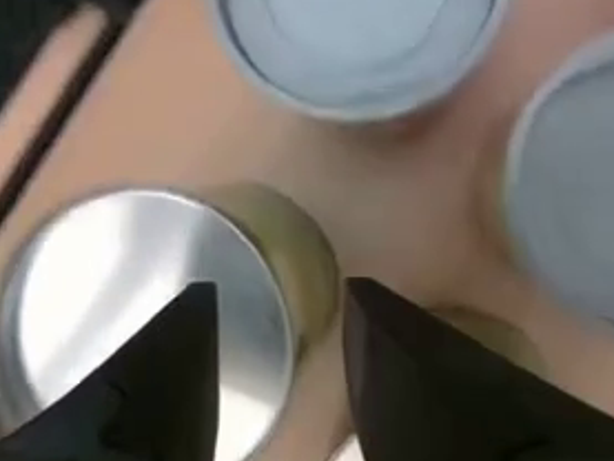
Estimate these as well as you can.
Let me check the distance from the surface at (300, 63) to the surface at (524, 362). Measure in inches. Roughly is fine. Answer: 5in.
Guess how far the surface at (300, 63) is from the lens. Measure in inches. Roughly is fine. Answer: 6in.
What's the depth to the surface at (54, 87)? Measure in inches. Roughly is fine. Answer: 11in.
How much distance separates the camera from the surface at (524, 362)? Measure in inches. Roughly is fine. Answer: 8in.
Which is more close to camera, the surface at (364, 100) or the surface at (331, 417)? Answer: The surface at (364, 100).
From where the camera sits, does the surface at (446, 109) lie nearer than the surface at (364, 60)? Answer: No.
